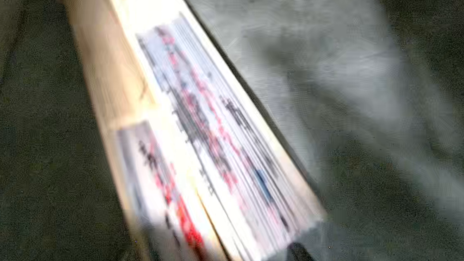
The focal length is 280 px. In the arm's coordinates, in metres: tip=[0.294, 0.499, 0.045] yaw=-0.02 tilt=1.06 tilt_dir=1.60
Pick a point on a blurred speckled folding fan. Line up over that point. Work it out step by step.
Blurred speckled folding fan: at (173, 225)
Spot straight below the gripper: (205, 253)
Offset right in the image ≈ -0.012 m
Offset up in the image ≈ 0.008 m
Image right, in the arm's axes = (cos(yaw), sin(yaw)) = (cos(-0.02), sin(-0.02)) = (1.000, -0.020)
Image up, in the arm's axes = (-sin(yaw), cos(yaw)) = (0.020, 1.000)
Move = offset right × image right + offset up × image up = -0.012 × (1.000, -0.020) + 0.008 × (0.020, 1.000) = (-0.012, 0.008) m
Goal = tip + move = (0.294, 0.499) + (-0.012, 0.008) = (0.282, 0.507) m
Length of the move = √((-0.012)² + 0.008²) = 0.014 m
Lined up before moving (within 0.02 m)? 0.014 < 0.02, so yes
